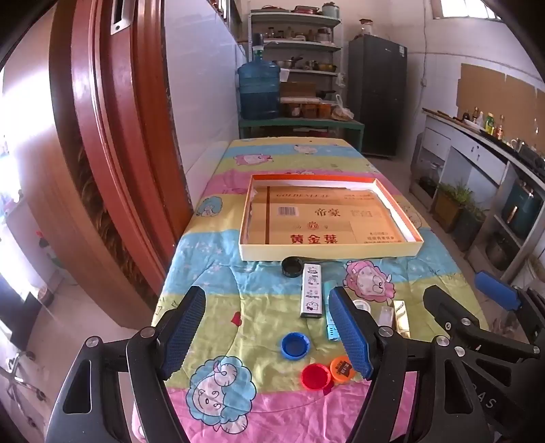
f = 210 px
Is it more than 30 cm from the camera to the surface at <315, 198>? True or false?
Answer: True.
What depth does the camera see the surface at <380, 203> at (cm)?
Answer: Approx. 40.9 cm.
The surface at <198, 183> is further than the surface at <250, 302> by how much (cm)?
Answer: Approx. 19.9 cm.
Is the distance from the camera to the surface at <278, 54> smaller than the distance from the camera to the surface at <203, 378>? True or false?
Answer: False.
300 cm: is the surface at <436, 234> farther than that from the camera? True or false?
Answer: False.
